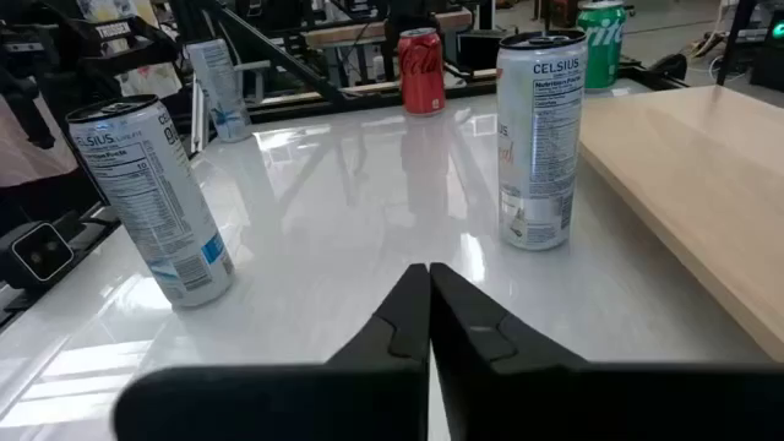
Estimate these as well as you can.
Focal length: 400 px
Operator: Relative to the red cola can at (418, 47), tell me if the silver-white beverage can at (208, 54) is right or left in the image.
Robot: left
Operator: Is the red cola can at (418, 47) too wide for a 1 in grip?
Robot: yes
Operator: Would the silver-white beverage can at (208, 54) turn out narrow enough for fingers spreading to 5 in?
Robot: yes
